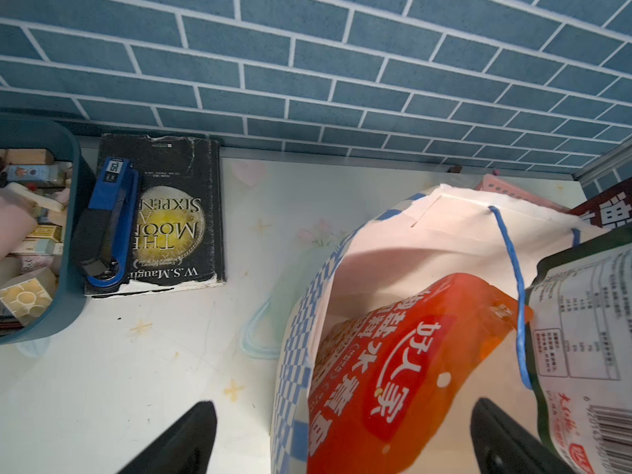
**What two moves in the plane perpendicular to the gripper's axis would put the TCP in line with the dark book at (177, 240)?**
21.7 cm left; 5.7 cm down

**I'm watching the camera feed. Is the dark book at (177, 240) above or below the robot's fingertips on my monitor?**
above

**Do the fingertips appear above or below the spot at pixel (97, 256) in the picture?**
below

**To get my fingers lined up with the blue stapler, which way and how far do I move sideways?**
25.5 cm left

